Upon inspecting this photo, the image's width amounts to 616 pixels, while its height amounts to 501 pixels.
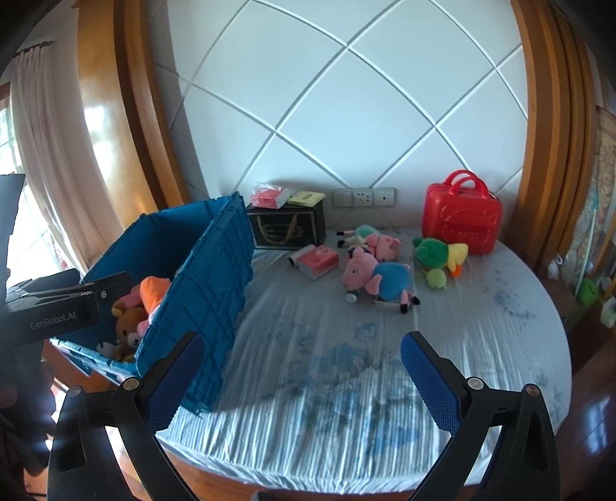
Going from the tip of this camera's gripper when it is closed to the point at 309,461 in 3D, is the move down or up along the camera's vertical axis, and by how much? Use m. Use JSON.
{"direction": "down", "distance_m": 0.366}

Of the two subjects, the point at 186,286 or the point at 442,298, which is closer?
the point at 186,286

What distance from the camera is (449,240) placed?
0.721 meters

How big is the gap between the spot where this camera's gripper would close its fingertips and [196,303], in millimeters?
338

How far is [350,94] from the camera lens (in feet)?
2.182

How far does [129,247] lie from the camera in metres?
0.636

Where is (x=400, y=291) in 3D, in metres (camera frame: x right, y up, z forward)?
(0.267, -0.076, 0.610)

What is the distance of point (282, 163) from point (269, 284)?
0.466 meters

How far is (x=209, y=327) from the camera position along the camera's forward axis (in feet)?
1.419

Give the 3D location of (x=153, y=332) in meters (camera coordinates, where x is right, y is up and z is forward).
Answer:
(-0.227, -0.104, 0.296)

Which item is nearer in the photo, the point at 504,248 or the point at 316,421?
the point at 316,421

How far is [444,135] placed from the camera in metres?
0.686

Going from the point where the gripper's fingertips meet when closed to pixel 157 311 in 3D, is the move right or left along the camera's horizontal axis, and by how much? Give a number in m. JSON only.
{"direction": "left", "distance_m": 0.230}

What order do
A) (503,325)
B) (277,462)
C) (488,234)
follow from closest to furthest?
(277,462) < (503,325) < (488,234)

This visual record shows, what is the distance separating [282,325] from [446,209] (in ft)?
2.102

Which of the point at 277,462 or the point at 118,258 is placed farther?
the point at 118,258

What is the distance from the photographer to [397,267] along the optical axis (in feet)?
2.081

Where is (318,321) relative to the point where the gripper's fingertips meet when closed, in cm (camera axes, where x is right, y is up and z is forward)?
(4.3, -12.5, 51.9)

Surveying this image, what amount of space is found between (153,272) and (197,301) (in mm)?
484

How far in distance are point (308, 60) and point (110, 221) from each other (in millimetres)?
1487

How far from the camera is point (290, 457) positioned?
0.371m

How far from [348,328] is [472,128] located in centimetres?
87.9

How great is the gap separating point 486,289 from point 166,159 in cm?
128.2

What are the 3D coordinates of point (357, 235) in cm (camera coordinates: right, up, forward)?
(19.1, 10.0, 81.7)

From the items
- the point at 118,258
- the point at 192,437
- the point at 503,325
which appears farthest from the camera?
the point at 118,258

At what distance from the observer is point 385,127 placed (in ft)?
2.363

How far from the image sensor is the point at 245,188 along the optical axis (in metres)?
0.959
